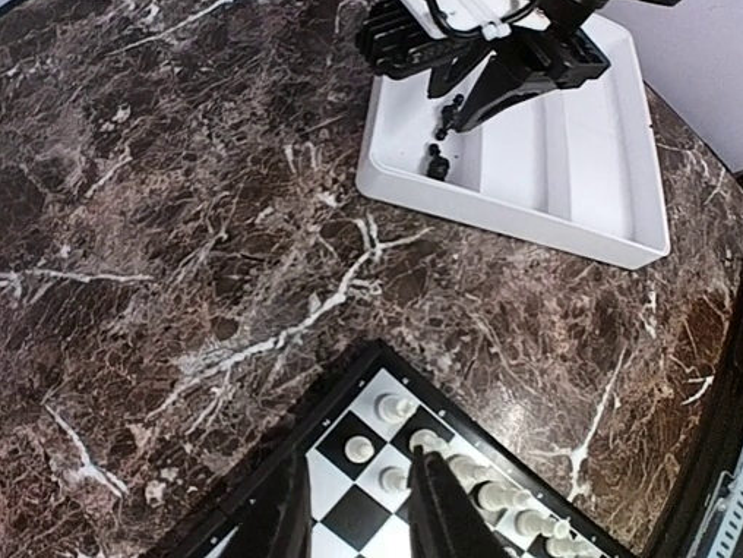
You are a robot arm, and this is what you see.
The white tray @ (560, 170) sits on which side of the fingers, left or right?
Right.
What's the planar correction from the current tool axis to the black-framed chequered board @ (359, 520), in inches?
0.1 in to the right and 7.1 in down.
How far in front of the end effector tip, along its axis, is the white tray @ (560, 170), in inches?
12.0 in.
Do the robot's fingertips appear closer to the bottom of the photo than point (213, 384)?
Yes.
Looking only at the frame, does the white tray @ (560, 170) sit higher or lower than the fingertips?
Higher.
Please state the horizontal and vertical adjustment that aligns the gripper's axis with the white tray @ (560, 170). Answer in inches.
6.7 in to the right and 1.6 in down.
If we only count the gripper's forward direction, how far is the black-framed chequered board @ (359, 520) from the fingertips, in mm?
95 mm.
